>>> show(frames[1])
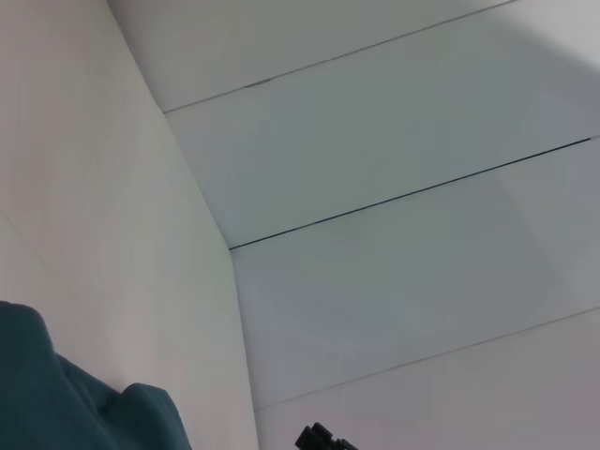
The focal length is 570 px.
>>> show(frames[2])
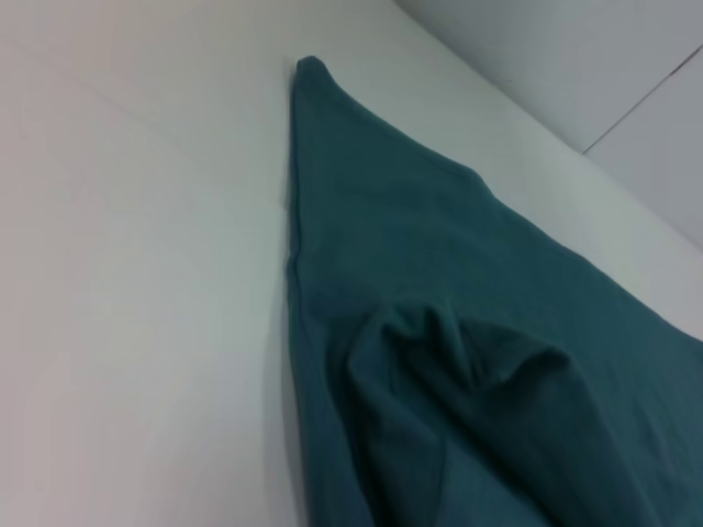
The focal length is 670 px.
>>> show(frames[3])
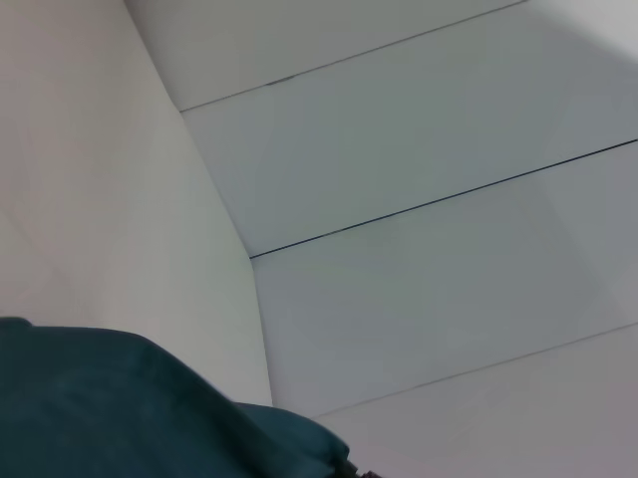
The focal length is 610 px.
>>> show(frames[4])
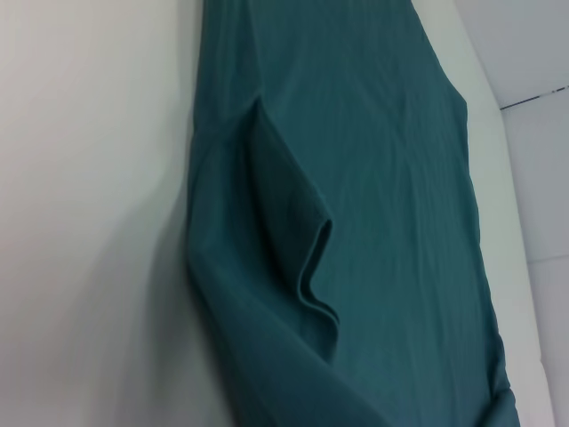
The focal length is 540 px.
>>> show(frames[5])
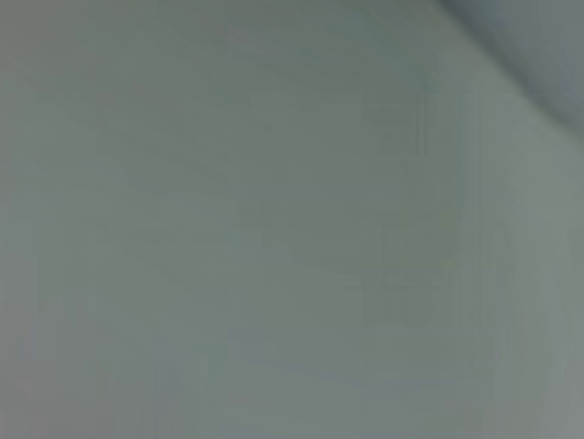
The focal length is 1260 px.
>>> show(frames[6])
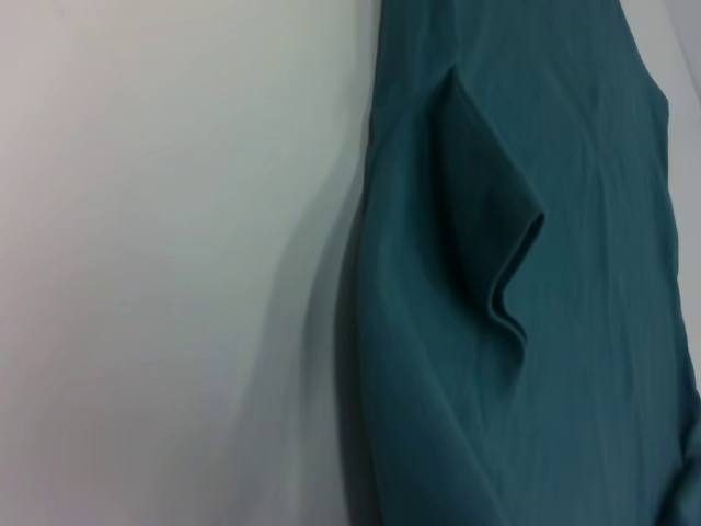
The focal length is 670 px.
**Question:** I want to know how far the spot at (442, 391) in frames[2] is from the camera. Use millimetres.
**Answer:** 322 millimetres

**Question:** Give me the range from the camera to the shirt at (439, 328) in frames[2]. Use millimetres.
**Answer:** 345 millimetres

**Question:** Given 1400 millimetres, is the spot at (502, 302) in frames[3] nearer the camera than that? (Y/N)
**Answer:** Y

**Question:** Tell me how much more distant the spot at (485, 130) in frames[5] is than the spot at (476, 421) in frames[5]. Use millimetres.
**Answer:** 253 millimetres

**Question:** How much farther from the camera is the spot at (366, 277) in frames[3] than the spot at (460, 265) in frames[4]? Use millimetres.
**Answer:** 591 millimetres

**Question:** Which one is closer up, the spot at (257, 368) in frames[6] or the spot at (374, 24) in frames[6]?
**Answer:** the spot at (257, 368) in frames[6]

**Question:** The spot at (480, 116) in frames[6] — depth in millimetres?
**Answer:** 248 millimetres

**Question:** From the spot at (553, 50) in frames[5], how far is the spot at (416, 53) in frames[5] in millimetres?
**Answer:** 159 millimetres

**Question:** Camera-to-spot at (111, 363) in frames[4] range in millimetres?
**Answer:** 178 millimetres

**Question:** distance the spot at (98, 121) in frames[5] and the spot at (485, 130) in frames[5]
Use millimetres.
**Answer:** 434 millimetres

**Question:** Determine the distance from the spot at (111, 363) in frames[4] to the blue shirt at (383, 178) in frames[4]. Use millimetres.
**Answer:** 316 millimetres

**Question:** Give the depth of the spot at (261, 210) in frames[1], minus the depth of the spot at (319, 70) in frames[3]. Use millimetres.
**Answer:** 222 millimetres

